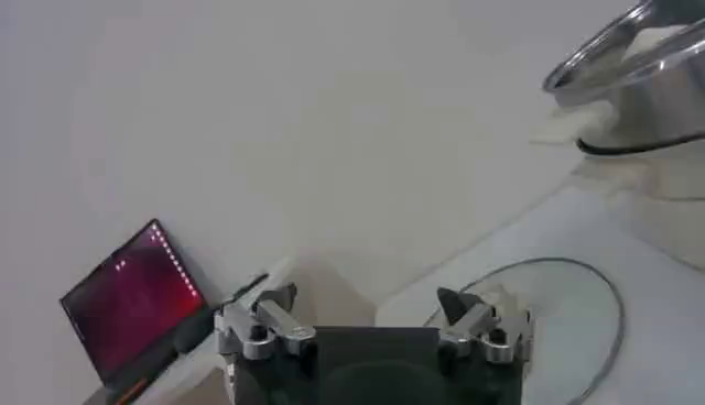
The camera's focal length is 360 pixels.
How far back from the lens is the spot at pixel (600, 55)? 42.4 centimeters.
Which is at less depth: the spot at pixel (632, 65) or the spot at pixel (263, 138)? The spot at pixel (632, 65).
How far is the spot at pixel (369, 34) from where the picture was taken? 64.0 centimeters.
Find the distance between the spot at pixel (632, 65) and the spot at pixel (263, 138). 61.1 centimeters.
